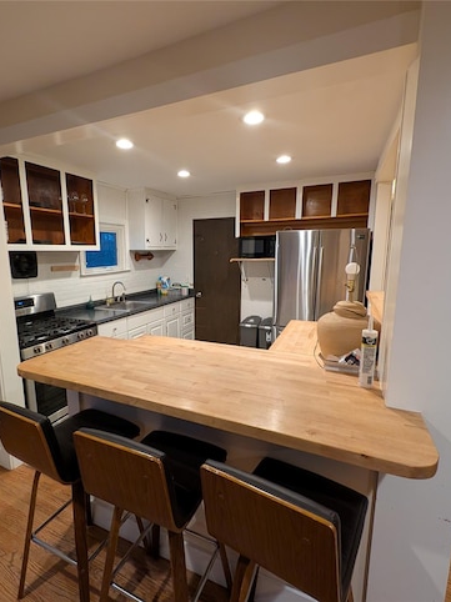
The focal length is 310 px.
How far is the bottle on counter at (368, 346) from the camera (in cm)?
115.2
